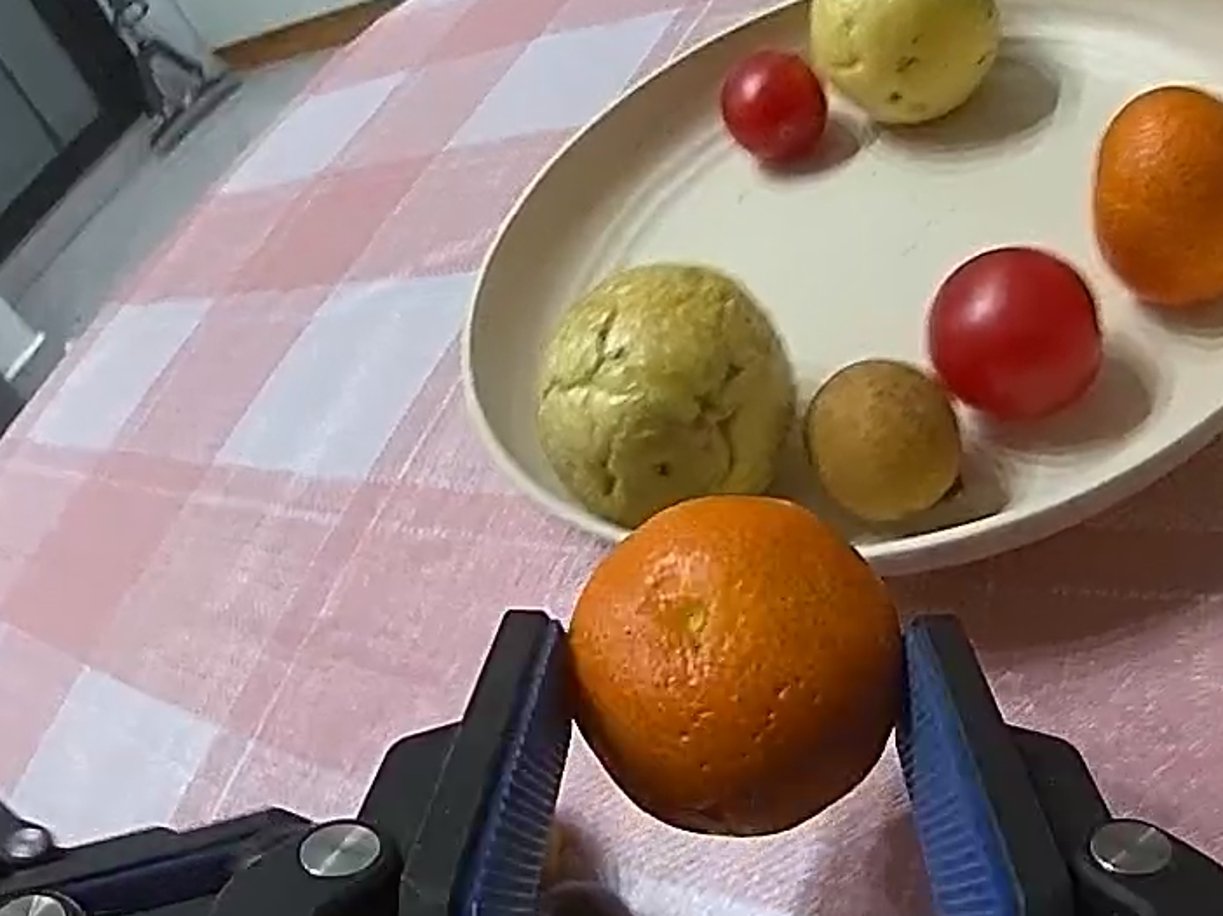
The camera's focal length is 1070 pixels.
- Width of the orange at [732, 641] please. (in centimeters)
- 3.6 cm
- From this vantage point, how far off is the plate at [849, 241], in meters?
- 0.243 m
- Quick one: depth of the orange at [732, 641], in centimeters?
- 10.7 cm
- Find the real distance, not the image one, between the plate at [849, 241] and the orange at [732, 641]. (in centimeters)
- 15.1 cm
